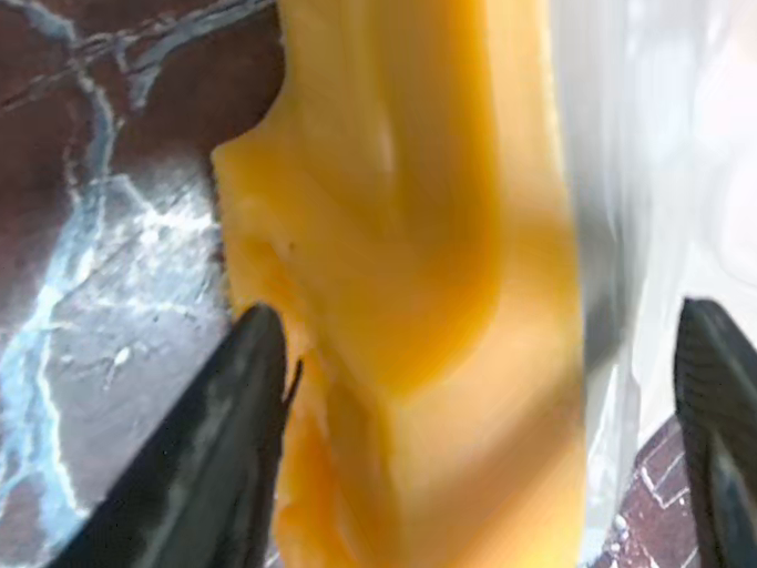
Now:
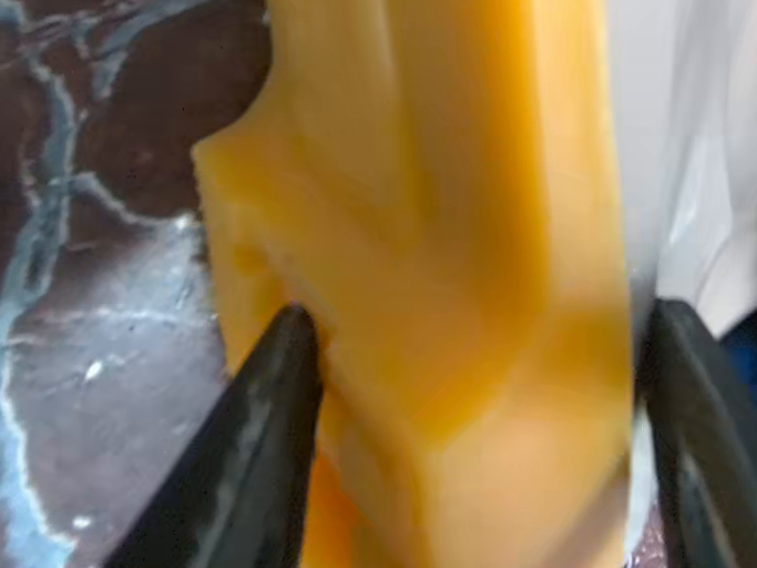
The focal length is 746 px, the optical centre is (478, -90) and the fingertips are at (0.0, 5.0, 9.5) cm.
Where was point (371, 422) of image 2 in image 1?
[354, 384]
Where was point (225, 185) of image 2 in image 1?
[239, 184]
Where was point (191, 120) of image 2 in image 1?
[213, 127]
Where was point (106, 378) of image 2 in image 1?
[133, 364]
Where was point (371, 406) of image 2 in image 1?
[354, 371]
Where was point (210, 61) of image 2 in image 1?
[232, 75]
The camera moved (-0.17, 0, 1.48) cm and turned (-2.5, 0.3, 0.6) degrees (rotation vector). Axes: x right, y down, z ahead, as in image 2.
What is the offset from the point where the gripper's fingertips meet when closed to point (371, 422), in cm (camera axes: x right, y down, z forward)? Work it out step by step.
In image 1: (354, 384)
Lens distortion: small
Without the rotation = (354, 384) rotated by (2.5, -0.3, -0.6) degrees = (358, 341)
Disparity in y = 341 − 422 = -81 px
Pixels from centre = 341 − (-90) = 431 px
Depth = (focal length × move down − pixels from centre × move ahead) / disparity = (746 × 0 − 431 × 1.48) / (-81) = (0 − 637.88) / (-81) = -637.88 / (-81) = 7.9 cm
Right of the camera ≈ -1.1 cm
Down from the camera ≈ 5.1 cm
Offset = (right, down, depth) − fingertips = (-1.1, 5.1, 7.9) − (0.0, 5.0, 9.5) = (-1.1, 0.1, -1.6) cm
Would the fingertips close on that exact spot? yes
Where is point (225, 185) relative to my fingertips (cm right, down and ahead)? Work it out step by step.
In image 1: (239, 184)
Lens distortion: small
Without the rotation = (239, 184) rotated by (2.5, -0.3, -0.6) degrees = (241, 150)
Disparity in y = 150 − 185 = -35 px
Pixels from centre = 150 − (-90) = 240 px
Depth = (focal length × move down − pixels from centre × move ahead) / disparity = (746 × 0 − 240 × 1.48) / (-35) = (0 − 355.2) / (-35) = -355.2 / (-35) = 10.1 cm
Right of the camera ≈ -3.4 cm
Down from the camera ≈ 3.5 cm
Offset = (right, down, depth) − fingertips = (-3.4, 3.5, 10.1) − (0.0, 5.0, 9.5) = (-3.4, -1.5, 0.6) cm
Would the fingertips close on that exact spot? maybe
